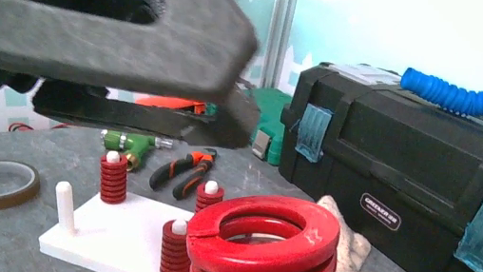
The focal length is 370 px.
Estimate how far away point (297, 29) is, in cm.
77.9
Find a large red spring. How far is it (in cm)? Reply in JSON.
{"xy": [263, 260], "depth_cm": 6.8}
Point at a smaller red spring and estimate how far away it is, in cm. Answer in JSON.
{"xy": [114, 172], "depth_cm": 41.6}
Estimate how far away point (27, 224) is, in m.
0.390
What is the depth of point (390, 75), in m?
0.543
